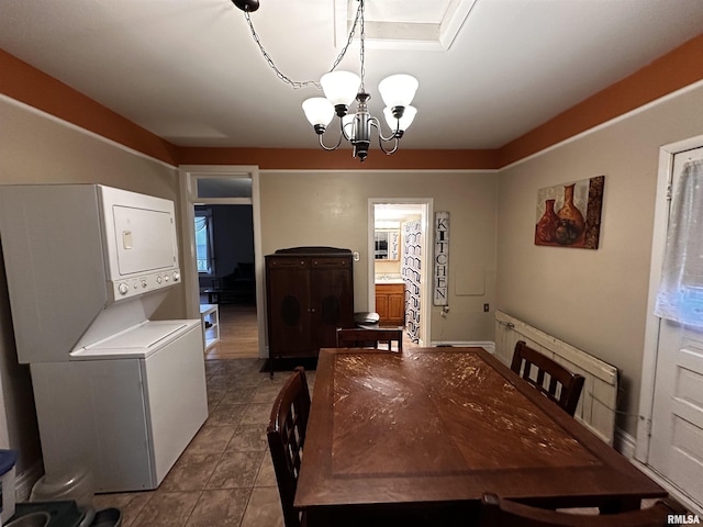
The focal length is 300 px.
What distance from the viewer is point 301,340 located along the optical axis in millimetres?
3307

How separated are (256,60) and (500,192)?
10.0 ft

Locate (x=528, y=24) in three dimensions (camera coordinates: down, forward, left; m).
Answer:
(-1.19, 1.47, -0.88)

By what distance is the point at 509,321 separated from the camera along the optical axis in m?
3.23

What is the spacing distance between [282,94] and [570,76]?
6.46ft

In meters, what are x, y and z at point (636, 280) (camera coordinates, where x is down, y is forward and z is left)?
(0.11, 1.92, -1.84)

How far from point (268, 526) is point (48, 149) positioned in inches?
104

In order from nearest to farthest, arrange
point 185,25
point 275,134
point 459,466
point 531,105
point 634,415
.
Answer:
point 459,466, point 185,25, point 634,415, point 531,105, point 275,134

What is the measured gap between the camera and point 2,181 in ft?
5.49

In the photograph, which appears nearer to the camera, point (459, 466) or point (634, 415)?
point (459, 466)

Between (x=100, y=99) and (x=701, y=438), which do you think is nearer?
(x=701, y=438)

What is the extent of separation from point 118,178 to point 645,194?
3908mm

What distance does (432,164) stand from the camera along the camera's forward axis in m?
3.65

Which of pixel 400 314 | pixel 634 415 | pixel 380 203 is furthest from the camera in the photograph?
pixel 400 314

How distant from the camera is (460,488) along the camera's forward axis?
0.89 metres

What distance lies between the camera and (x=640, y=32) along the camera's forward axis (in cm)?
153

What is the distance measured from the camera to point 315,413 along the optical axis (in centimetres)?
127

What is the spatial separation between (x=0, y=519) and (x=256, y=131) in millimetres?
2971

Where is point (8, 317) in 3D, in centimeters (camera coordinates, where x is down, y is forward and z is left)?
(32, 172, 199)

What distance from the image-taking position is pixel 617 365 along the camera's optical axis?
204 centimetres

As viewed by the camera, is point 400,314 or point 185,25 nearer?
point 185,25

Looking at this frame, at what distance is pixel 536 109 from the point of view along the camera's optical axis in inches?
97.7

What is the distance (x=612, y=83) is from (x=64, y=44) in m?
3.40
